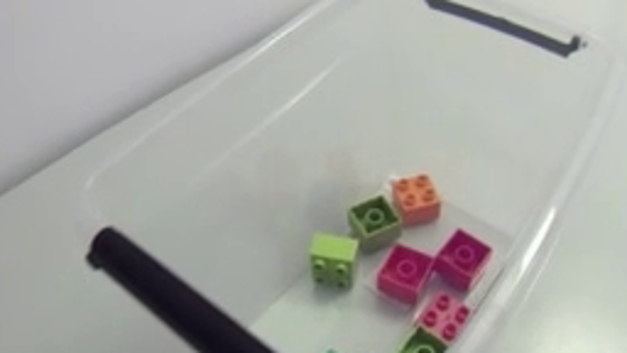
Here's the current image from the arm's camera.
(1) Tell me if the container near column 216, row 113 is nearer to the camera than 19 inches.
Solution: yes
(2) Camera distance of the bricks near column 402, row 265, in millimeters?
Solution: 389
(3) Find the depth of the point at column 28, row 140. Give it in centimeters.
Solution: 51.1
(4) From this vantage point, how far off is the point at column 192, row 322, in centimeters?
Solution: 18.5
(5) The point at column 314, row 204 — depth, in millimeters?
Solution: 402
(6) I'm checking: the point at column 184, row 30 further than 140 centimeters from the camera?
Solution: no
